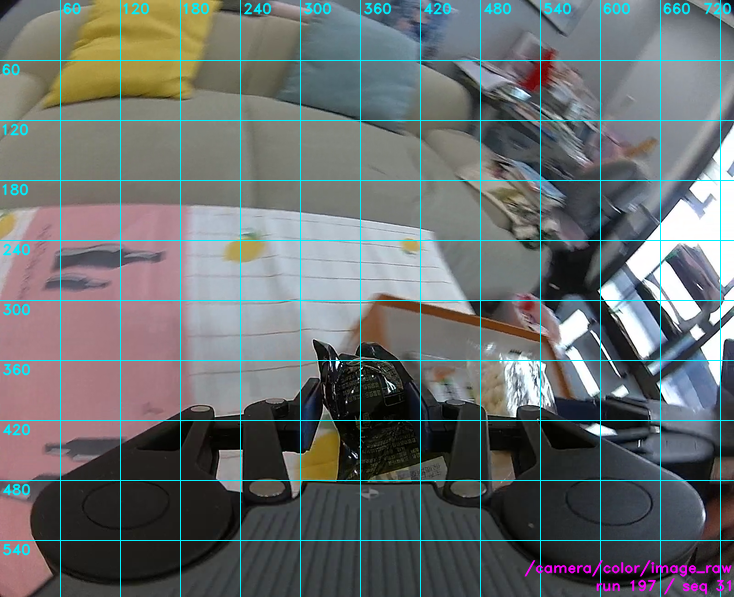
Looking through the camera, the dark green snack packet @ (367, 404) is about 14.0 cm away.
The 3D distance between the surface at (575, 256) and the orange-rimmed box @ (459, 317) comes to 107.2 cm.
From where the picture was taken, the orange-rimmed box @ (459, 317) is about 40.1 cm away.
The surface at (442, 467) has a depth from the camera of 13.4 cm.
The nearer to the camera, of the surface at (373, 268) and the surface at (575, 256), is the surface at (373, 268).
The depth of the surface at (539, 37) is 118.1 cm.
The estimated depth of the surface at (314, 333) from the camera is 43.4 cm.
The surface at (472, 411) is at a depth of 9.7 cm.
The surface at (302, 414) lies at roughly 10.4 cm from the camera.
